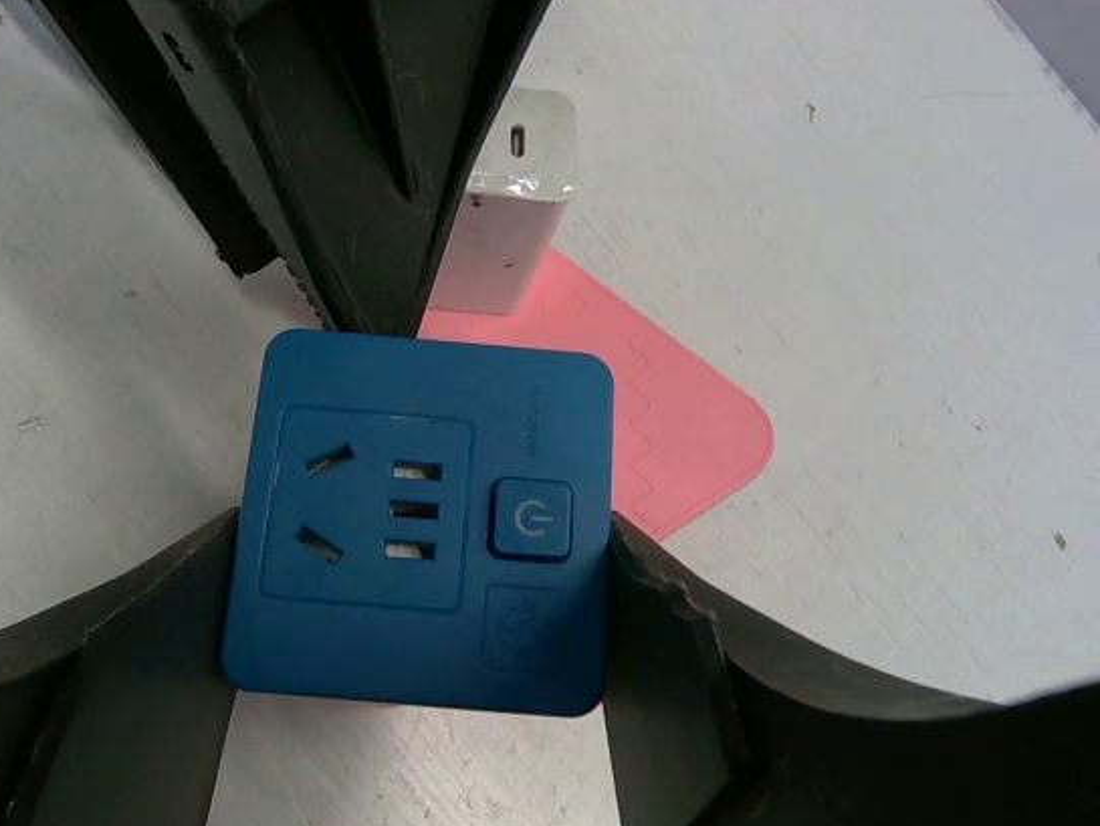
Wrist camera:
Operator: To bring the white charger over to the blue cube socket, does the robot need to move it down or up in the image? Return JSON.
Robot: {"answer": "down"}
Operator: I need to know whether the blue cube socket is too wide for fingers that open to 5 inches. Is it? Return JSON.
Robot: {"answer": false}
